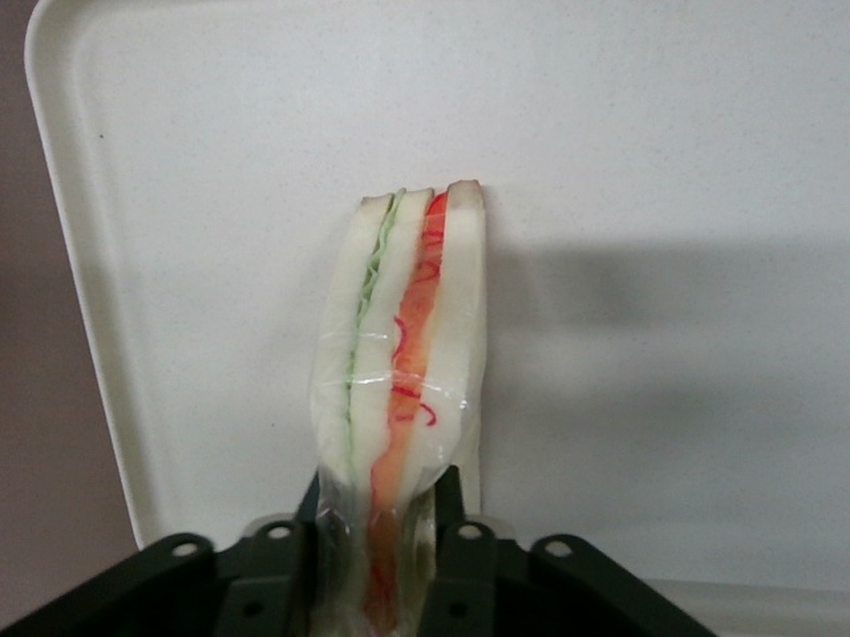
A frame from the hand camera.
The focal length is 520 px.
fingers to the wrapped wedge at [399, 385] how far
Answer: About 4.2 centimeters
